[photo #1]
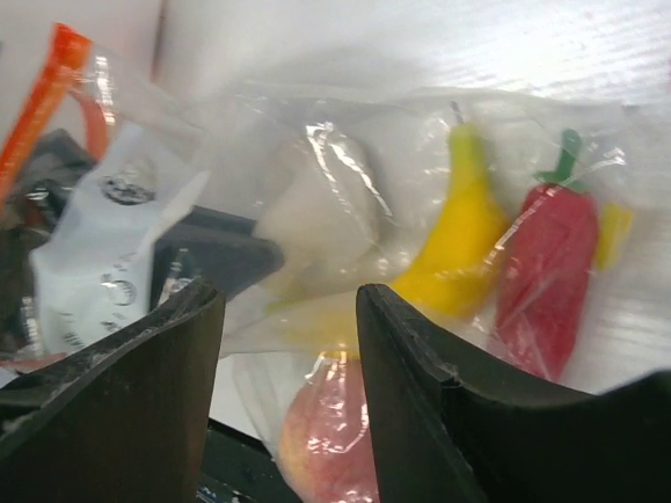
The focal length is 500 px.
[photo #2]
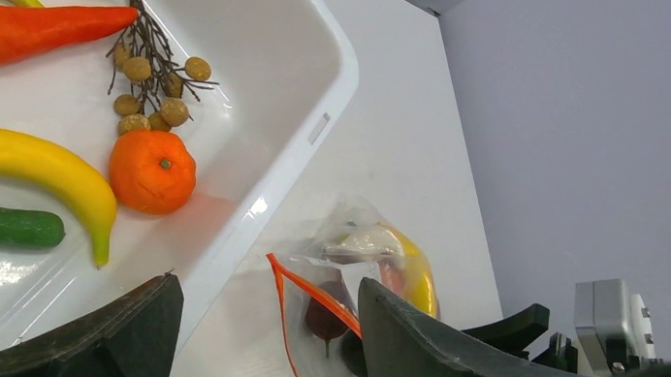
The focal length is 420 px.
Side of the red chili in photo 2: left.
